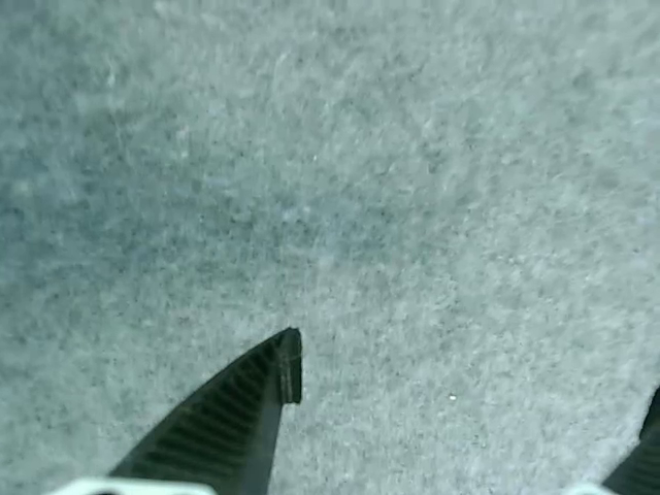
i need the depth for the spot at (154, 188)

0.161 m

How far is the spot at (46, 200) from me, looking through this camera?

0.159 m

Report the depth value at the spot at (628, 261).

0.174 m

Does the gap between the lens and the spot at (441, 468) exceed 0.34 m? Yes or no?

No

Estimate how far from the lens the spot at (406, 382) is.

0.174 m

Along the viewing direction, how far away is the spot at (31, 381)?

0.166 m

